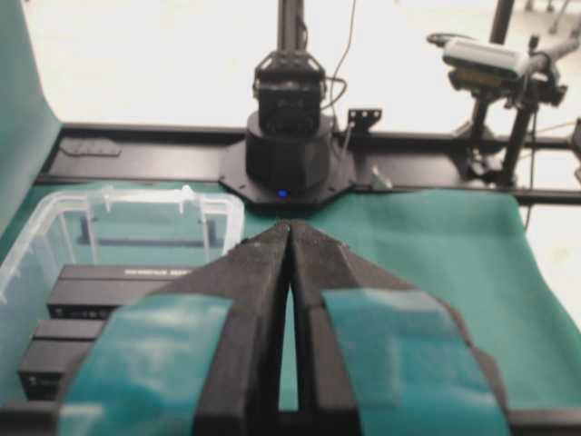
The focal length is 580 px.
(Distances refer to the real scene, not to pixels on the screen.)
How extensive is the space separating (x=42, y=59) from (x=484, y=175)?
2239mm

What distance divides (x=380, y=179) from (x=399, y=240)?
0.402ft

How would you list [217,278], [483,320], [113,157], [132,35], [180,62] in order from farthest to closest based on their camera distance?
[132,35] > [180,62] > [113,157] > [483,320] > [217,278]

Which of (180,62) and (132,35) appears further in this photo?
(132,35)

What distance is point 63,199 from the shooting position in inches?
21.16

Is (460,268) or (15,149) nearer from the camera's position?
(460,268)

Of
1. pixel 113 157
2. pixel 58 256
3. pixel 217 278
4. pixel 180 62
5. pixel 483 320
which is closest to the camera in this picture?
pixel 217 278

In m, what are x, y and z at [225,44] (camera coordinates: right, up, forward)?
(-0.265, 0.815, 2.776)

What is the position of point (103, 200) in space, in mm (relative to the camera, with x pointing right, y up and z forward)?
(-167, 13, 545)

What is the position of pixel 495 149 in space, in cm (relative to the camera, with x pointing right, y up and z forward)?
(34.8, 10.4, 93.8)

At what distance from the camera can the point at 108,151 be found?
0.89 meters

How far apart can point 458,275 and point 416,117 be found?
6.892ft

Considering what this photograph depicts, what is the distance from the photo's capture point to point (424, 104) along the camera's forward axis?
7.284 ft

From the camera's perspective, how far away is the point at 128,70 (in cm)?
247.4

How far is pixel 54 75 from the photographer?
2406mm

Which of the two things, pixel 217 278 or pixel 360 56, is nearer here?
pixel 217 278

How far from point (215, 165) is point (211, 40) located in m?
2.10

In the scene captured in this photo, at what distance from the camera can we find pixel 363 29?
114.60 inches

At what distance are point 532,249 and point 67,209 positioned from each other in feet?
1.84

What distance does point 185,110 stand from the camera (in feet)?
7.19

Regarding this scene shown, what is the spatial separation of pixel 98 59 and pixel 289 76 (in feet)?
6.69

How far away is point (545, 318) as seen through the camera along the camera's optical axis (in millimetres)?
94

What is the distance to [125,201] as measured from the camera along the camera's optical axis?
0.54 metres
